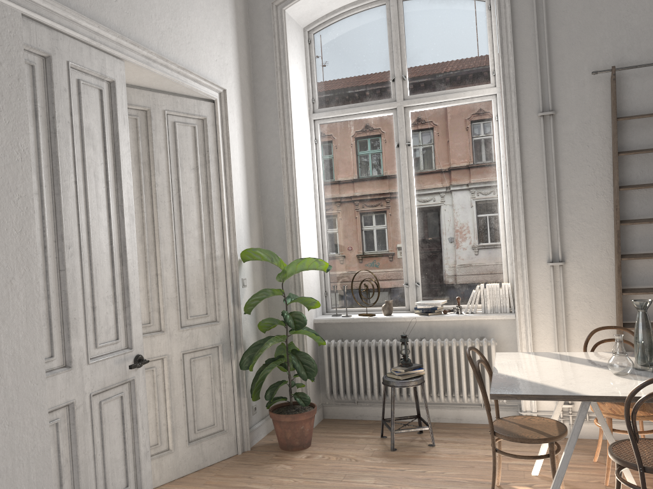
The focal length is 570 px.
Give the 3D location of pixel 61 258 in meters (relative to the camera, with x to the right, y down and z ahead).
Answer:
(-1.35, 0.05, 2.89)

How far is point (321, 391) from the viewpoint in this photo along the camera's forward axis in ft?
17.4

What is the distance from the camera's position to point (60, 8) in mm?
2904

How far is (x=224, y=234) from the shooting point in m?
4.47

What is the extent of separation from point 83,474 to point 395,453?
2270mm

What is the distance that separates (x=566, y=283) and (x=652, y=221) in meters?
0.74

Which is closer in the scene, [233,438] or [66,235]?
[66,235]

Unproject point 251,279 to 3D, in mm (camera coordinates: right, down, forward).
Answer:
(-648, 264, 4891)

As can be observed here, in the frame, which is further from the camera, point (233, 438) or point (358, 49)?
point (358, 49)

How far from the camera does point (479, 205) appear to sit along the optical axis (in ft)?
16.6

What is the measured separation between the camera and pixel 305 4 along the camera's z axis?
5.08 meters

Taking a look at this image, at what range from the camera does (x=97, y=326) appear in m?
3.11

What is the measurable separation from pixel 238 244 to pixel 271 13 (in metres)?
2.10

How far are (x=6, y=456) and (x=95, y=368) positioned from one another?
66 centimetres

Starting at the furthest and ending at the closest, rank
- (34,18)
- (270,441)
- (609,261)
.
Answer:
1. (270,441)
2. (609,261)
3. (34,18)

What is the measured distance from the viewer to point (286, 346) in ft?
15.1

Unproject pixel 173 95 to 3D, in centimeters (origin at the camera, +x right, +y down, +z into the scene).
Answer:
(-114, -115, 422)

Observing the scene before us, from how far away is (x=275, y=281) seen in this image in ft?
16.8

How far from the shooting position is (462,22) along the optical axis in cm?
506

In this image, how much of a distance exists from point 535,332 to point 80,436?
331 centimetres

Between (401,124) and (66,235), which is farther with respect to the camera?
(401,124)

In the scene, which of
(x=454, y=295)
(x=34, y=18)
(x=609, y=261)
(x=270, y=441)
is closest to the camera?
(x=34, y=18)

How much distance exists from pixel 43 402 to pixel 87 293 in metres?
0.62
